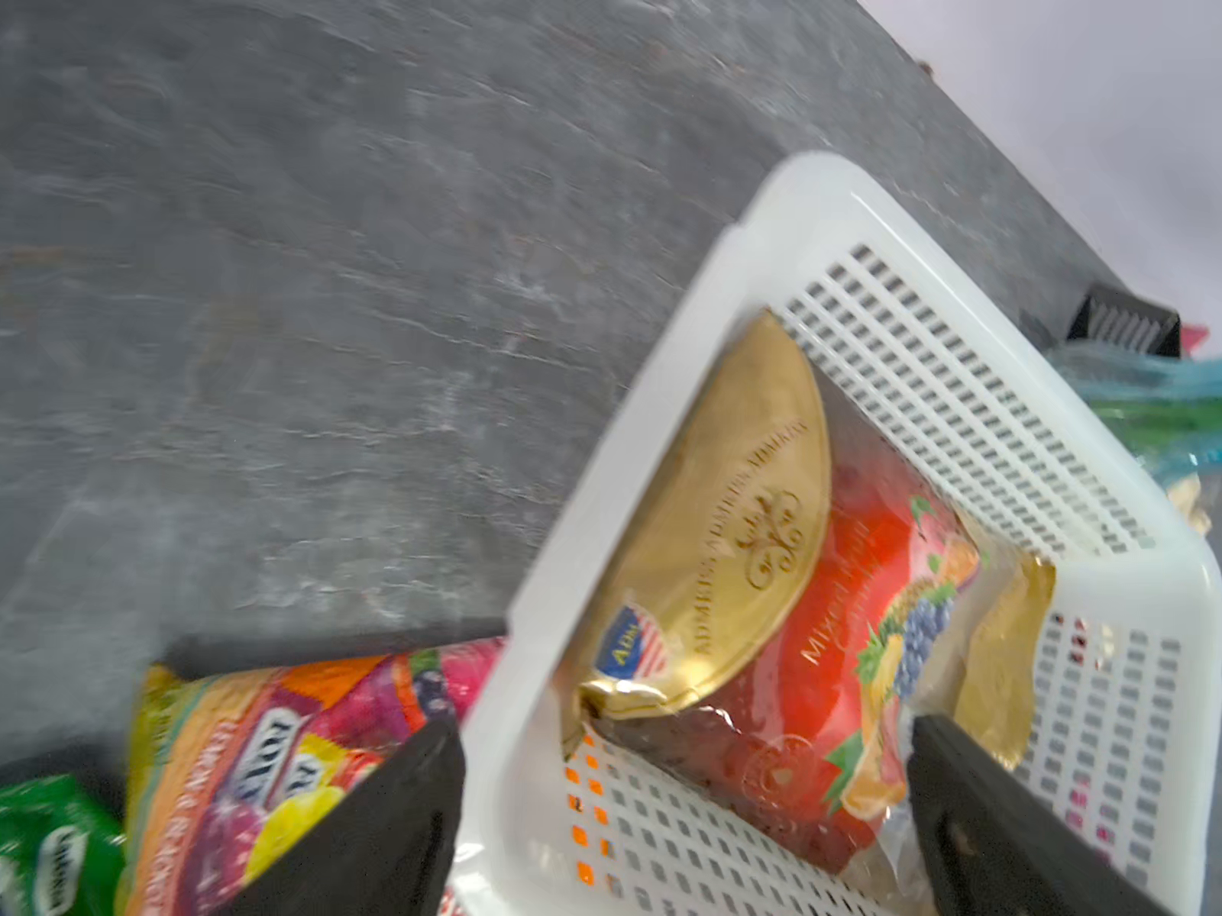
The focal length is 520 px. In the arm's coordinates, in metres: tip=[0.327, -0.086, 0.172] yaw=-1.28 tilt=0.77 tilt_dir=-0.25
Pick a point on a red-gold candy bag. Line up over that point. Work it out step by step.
Red-gold candy bag: pixel (774, 620)
Spot straight below the gripper: (525, 624)
Offset right in the image ≈ 0.087 m
Offset up in the image ≈ 0.005 m
Image right, in the arm's axes = (cos(yaw), sin(yaw)) = (cos(-1.28), sin(-1.28)) = (0.287, -0.958)
Image up, in the arm's axes = (-sin(yaw), cos(yaw)) = (0.958, 0.287)
Move = offset right × image right + offset up × image up = 0.087 × (0.287, -0.958) + 0.005 × (0.958, 0.287) = (0.030, -0.082) m
New position = tip + move = (0.327, -0.086) + (0.030, -0.082) = (0.357, -0.168) m
Distance to move = √(0.030² + (-0.082)²) = 0.087 m
Lined up to begin with (within 0.02 m)? 0.087 ≥ 0.02, so no
